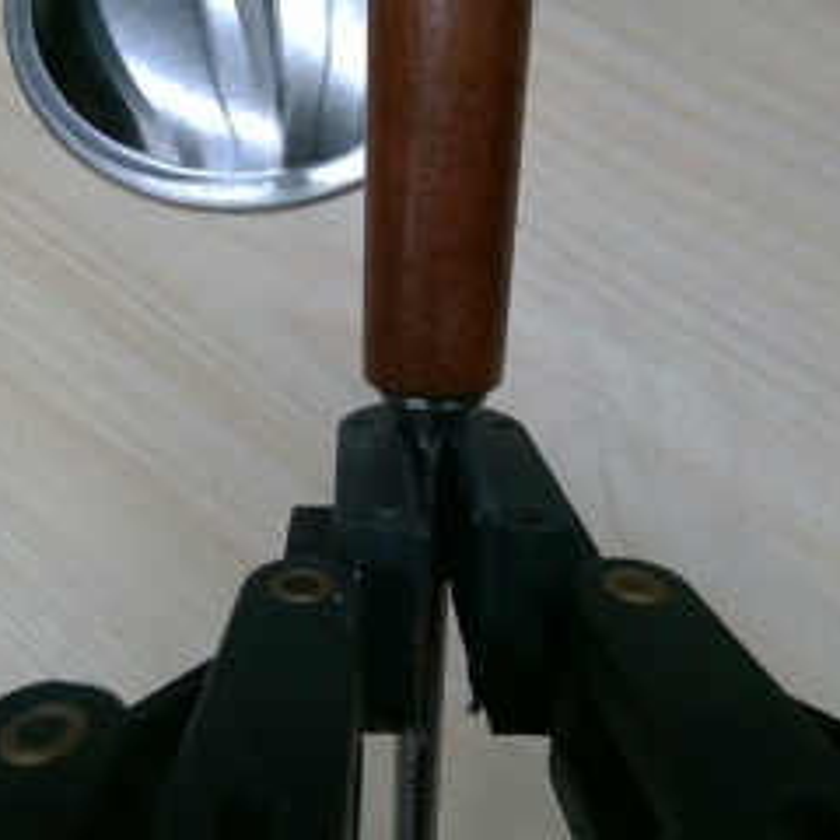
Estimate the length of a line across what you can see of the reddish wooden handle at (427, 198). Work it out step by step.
Physical size ~ 1.6 cm
Opposite edges: (365, 197), (516, 200)
Size in the image = sqrt((516 - 365)**2 + (200 - 197)**2) = 151 px
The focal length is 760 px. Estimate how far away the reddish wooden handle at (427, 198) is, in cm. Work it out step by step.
Depth = focal length * physical size / size in the image = 760 * 1.6 / 151 = 8.1 cm
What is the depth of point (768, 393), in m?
0.195
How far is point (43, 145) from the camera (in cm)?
21.6
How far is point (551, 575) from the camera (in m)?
0.076
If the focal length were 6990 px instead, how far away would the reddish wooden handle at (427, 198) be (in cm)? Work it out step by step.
Depth = focal length * physical size / size in the image = 6990 * 1.6 / 151 = 74.1 cm
